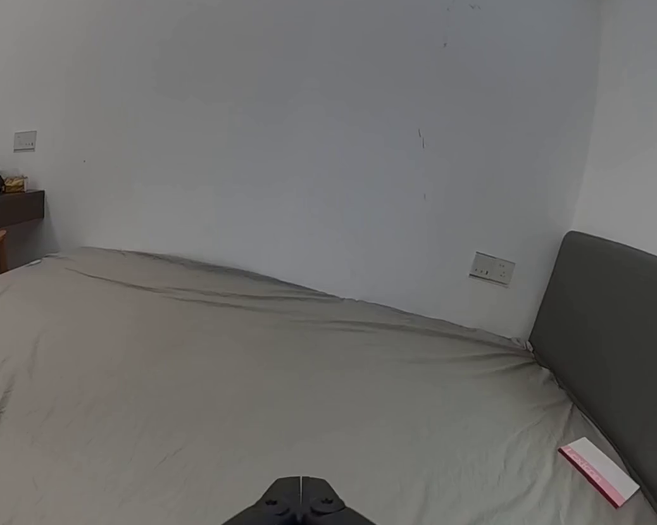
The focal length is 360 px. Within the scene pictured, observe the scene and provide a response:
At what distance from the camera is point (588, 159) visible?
1.193 m

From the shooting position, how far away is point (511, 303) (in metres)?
1.348

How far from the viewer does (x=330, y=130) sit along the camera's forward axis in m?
1.270

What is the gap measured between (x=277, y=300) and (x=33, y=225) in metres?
1.362

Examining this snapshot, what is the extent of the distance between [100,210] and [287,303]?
95.8 cm

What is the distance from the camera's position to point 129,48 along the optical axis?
1220mm

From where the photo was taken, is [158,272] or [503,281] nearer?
[158,272]

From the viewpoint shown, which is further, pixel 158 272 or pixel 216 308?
pixel 158 272

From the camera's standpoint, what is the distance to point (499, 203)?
1.279 m

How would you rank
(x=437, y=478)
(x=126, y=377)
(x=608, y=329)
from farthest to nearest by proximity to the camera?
(x=608, y=329), (x=126, y=377), (x=437, y=478)

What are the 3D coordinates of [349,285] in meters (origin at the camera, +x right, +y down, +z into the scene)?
(0.079, 0.088, 1.380)

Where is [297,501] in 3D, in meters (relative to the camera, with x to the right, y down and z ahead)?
(-0.008, 0.065, 0.082)

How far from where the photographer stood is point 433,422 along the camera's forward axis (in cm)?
68.7

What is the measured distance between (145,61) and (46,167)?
69.5cm

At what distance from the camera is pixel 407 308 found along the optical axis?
1.384m

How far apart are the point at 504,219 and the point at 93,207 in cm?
170.6

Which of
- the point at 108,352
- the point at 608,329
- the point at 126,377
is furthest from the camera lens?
the point at 608,329

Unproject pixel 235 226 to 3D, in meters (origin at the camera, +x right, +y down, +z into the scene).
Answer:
(-0.354, -0.145, 1.360)

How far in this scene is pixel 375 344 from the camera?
1015mm

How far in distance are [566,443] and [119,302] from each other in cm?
127.1

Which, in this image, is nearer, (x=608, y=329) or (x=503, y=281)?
(x=608, y=329)

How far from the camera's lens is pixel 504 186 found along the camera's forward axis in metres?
1.265

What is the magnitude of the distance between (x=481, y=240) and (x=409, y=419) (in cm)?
86.1
